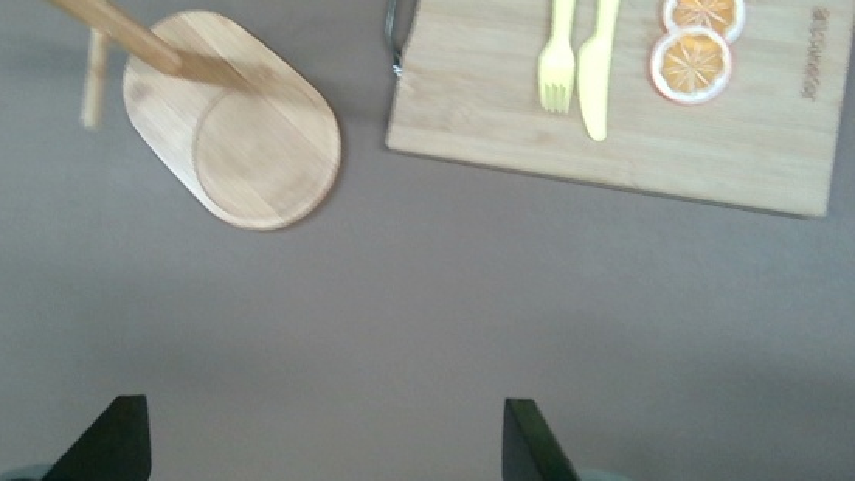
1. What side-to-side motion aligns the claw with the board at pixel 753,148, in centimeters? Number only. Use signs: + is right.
30.1
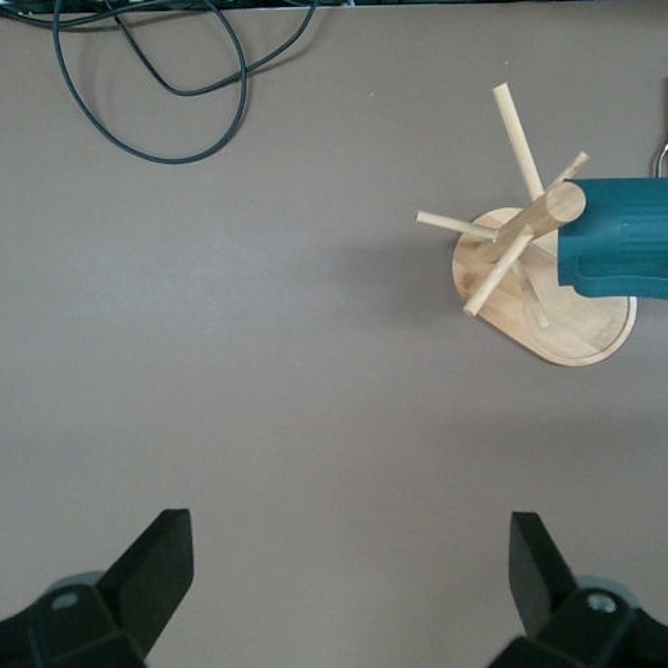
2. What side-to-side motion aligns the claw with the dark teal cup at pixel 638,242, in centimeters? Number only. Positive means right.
17.7
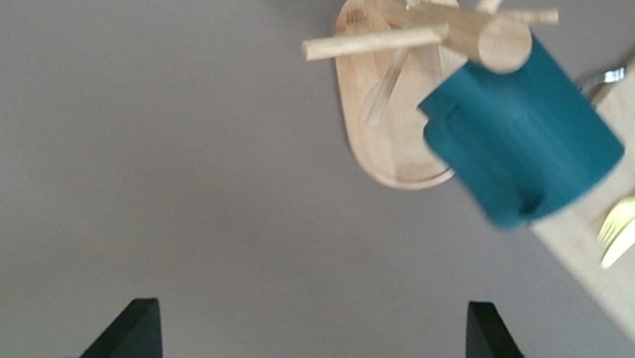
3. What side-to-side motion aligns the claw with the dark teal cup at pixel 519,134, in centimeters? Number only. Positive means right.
9.9
